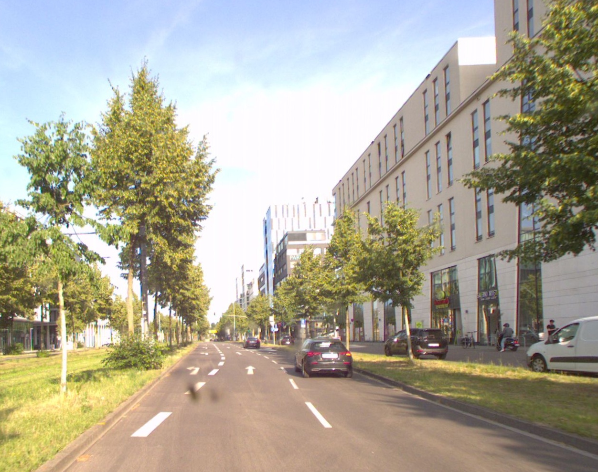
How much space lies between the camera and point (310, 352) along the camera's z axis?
1624 cm

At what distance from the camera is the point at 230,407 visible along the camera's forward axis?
9.57m

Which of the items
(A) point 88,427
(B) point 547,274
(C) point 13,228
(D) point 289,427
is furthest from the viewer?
(B) point 547,274

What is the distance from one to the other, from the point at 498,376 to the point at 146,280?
19104 millimetres

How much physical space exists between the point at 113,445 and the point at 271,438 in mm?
2318

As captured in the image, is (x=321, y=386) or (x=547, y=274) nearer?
(x=321, y=386)

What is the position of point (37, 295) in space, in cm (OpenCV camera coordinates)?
(-2222, 454, 3600)

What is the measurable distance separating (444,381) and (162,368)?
1153cm

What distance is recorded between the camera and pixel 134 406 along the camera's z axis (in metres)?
9.30

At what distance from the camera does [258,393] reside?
1220 cm

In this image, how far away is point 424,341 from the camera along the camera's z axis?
2452 cm

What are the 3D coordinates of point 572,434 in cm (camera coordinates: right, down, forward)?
(370, 273, 686)

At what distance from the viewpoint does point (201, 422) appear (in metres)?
7.75

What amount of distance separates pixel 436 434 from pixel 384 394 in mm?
5312

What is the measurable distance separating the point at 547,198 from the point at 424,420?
15.6 ft

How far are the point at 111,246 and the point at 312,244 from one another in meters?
31.5

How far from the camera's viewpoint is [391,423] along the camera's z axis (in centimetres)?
819

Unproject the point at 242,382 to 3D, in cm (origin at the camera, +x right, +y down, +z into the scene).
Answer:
(-188, 477, 1483)

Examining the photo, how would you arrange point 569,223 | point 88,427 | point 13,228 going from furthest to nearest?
point 569,223 > point 13,228 > point 88,427

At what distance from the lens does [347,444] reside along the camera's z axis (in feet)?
21.0

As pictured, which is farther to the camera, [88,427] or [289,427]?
[289,427]

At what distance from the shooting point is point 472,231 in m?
42.1

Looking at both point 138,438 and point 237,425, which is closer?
point 138,438
